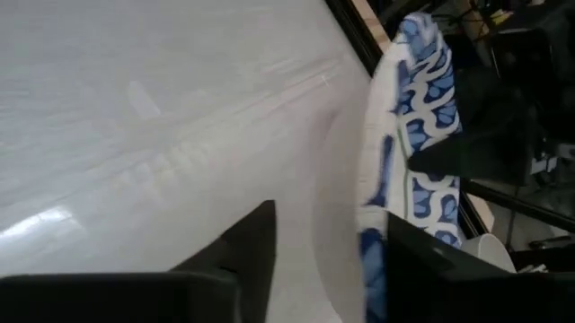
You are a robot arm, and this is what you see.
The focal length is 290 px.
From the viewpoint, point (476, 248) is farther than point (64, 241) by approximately 25.6 centimetres.
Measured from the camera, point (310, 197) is 38.8 centimetres away.
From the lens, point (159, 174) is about 27.8 centimetres away.
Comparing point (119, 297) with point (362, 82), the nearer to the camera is point (119, 297).
